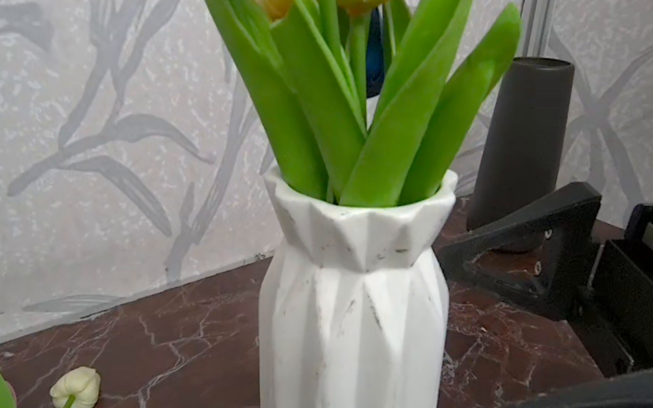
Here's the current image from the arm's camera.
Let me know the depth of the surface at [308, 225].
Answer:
17.4 cm
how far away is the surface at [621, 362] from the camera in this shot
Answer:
22.0 cm
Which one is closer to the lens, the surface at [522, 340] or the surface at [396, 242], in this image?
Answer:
the surface at [396, 242]
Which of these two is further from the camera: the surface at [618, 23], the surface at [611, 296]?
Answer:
the surface at [618, 23]
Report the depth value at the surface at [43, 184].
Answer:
48.5 cm
